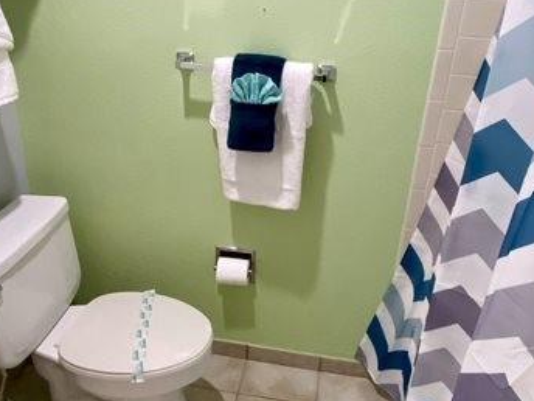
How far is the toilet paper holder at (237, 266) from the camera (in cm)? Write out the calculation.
Edge pixels: (214, 266), (255, 266)
Physical span ≈ 14.1 cm
Span in the image = 255 - 214 = 41 px
Focal length ≈ 530 px
Distance from the camera = focal length · physical span / span in the image = 530 · 14.1 / 41 = 182.3 cm
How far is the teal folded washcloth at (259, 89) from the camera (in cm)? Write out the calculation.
Edge pixels: (230, 88), (281, 90)
Physical span ≈ 14.3 cm
Span in the image = √((281 - 230)² + (90 - 88)²) = 51 px
Distance from the camera = focal length · physical span / span in the image = 530 · 14.3 / 51 = 148.6 cm
